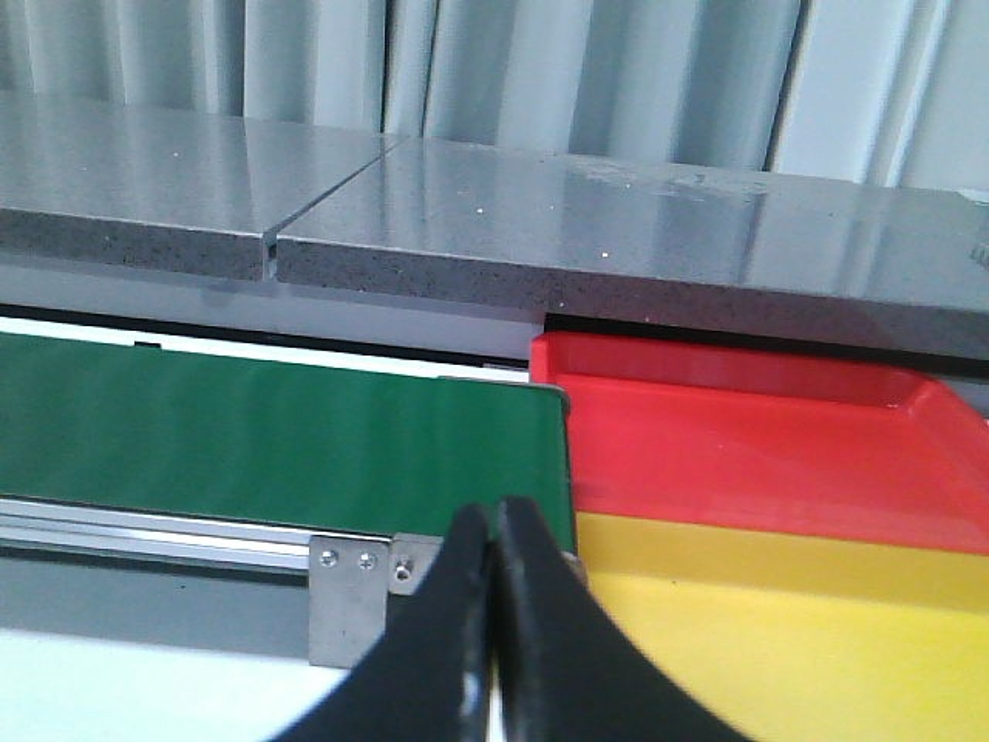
[request] Right or left: which way to slide the gripper toward the yellow tray seen at (805,637)?
[reply] right
[request] How much farther forward along the gripper's axis is the yellow tray seen at (805,637) than the fingertips?
[reply] around 0.203 meters
[request] wrist view, how much up or down to line the jaws with the yellow tray seen at (805,637)?
[reply] down 0.189 meters
